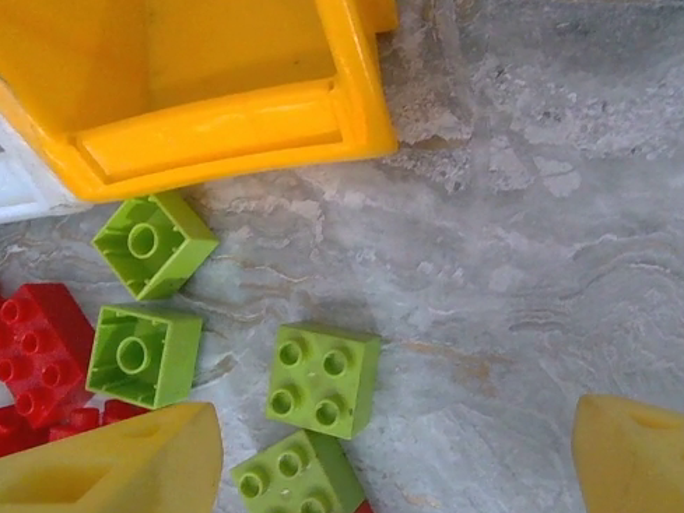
For a straight-on approach to the orange bin @ (221, 134), what lateral and vertical repositioning does the gripper need first? Answer in a sentence.

Centering the claw on the orange bin @ (221, 134) means moving it 5.6 cm to the left and 2.1 cm up.

How far ahead of your fingertips is the orange bin @ (221, 134), counting only the way the gripper faces? Answer in a sentence.

The gripper's remaining advance to be level with the orange bin @ (221, 134) is 10.4 cm.

